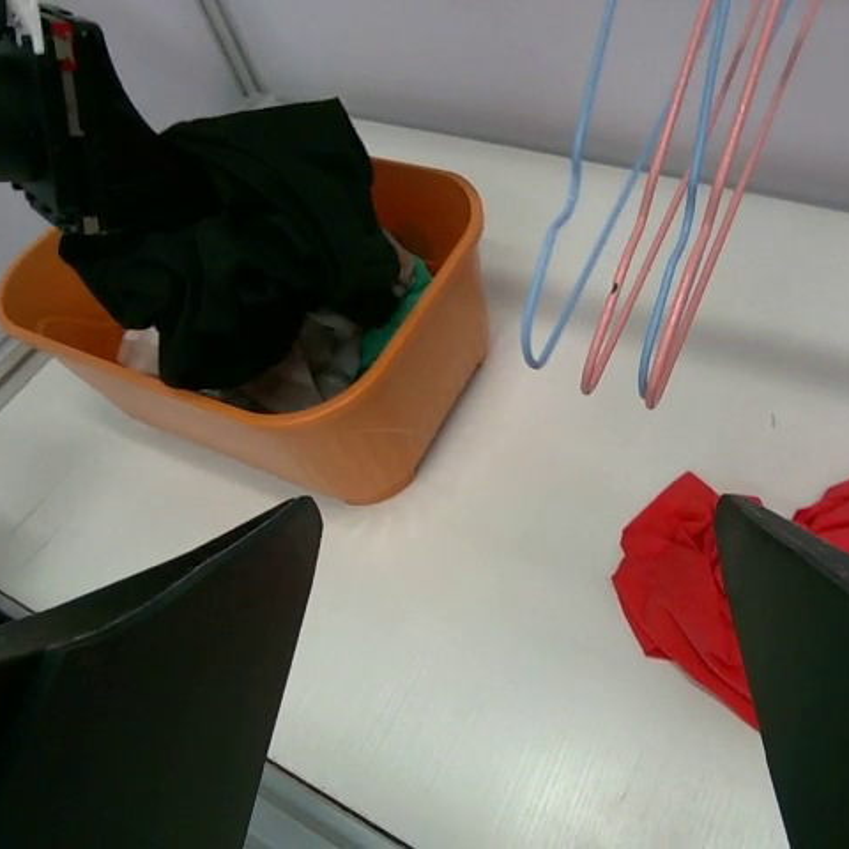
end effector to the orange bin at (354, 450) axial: 24 centimetres
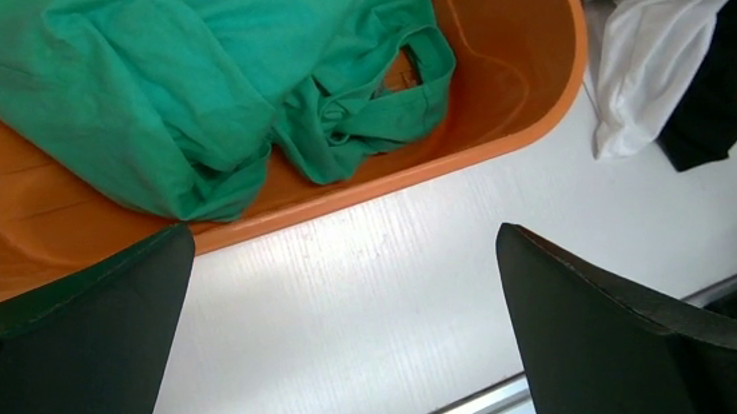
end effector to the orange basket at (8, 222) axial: 11 centimetres
